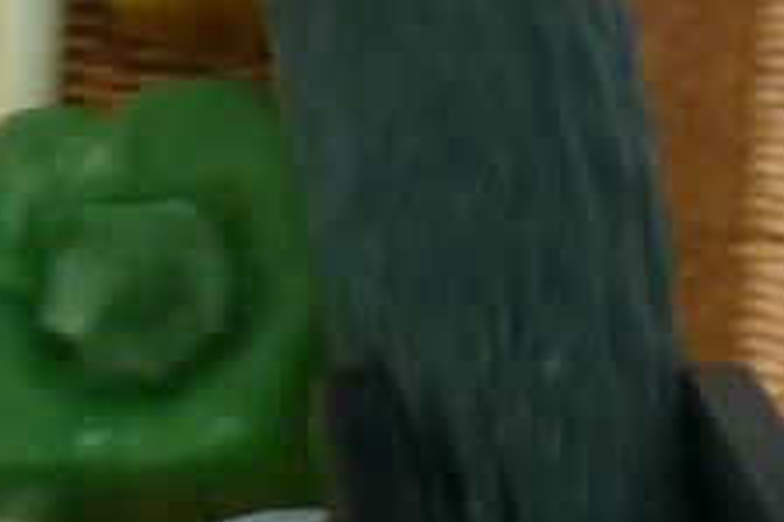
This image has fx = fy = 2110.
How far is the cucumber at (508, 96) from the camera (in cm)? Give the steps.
Physical size ≈ 3.2 cm
Opposite edges: (292, 132), (638, 75)
Size in pixels = √((638 − 292)² + (132 − 75)²) = 351 px
Depth = focal length × physical size ÷ size in pixels = 2110 × 3.2 ÷ 351 = 19.2 cm
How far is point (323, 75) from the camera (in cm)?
19.8
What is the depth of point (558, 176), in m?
0.19
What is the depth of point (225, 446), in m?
0.31
